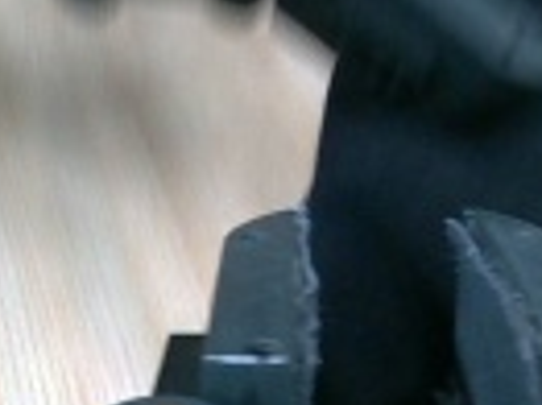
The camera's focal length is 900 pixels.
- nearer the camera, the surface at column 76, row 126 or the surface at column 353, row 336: the surface at column 353, row 336
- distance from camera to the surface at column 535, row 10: 12 centimeters
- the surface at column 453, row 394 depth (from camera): 9 centimeters
